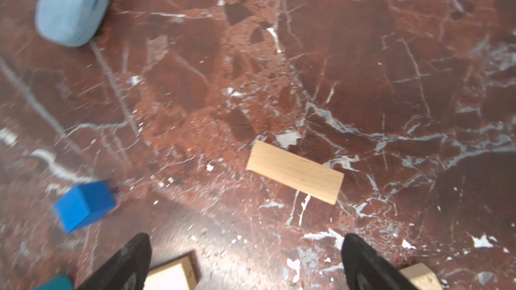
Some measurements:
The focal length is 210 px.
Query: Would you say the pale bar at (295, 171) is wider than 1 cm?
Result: Yes.
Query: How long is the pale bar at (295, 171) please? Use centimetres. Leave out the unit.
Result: 7.6
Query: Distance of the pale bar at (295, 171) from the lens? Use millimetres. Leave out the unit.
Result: 171
